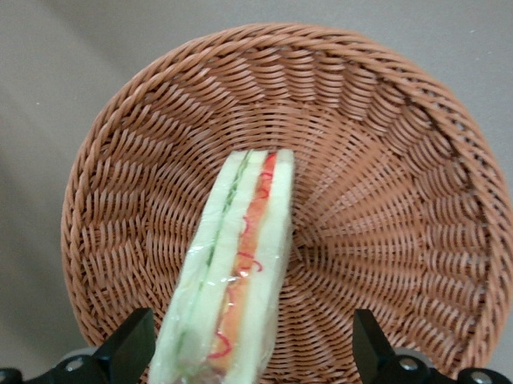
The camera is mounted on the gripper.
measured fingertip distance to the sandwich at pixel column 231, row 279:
2 centimeters.
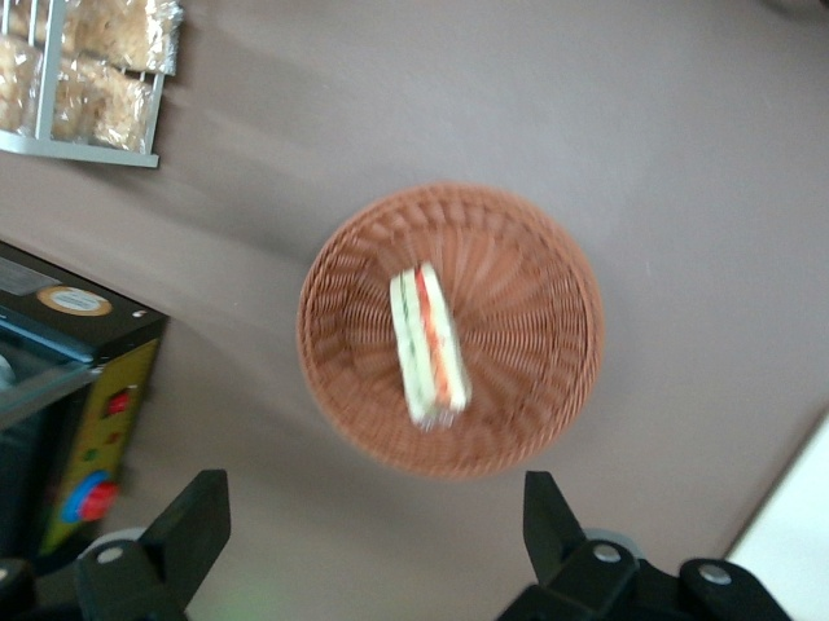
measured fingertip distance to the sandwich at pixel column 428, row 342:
29 centimeters.
